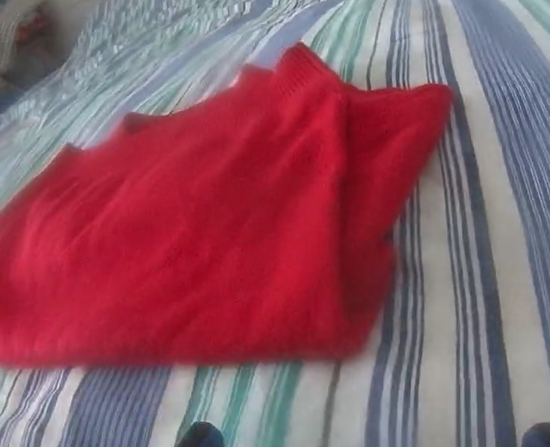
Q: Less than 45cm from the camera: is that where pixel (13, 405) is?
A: yep
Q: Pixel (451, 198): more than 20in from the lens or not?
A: nope
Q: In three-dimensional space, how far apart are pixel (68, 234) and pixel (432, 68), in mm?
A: about 255mm
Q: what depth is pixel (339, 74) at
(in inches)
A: about 12.7in
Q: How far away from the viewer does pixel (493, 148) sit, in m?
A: about 0.202m
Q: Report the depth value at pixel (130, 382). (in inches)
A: about 7.1in
